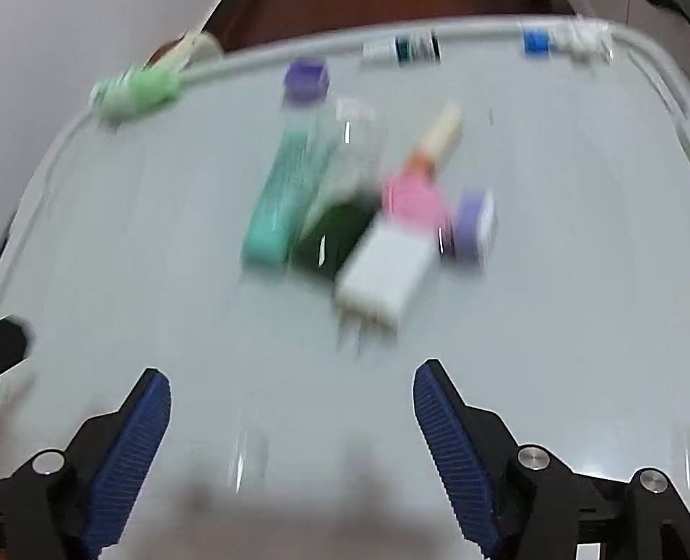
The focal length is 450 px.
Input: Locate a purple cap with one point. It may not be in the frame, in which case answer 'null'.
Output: (x=469, y=224)
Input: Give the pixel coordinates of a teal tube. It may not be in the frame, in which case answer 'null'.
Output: (x=278, y=210)
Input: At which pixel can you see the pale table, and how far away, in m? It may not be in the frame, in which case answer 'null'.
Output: (x=649, y=339), 0.194 meters
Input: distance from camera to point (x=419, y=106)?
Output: 0.310 meters
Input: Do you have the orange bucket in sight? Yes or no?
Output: no
